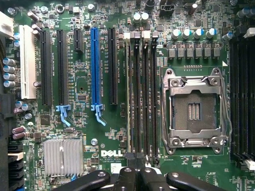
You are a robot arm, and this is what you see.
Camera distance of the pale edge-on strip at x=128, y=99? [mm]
around 190 millimetres
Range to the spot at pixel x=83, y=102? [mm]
around 196 millimetres
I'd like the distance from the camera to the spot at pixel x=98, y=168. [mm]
around 197 millimetres
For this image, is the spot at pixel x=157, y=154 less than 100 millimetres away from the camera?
no
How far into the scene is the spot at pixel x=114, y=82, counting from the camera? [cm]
around 18.8 centimetres
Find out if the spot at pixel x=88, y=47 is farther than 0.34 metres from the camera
no
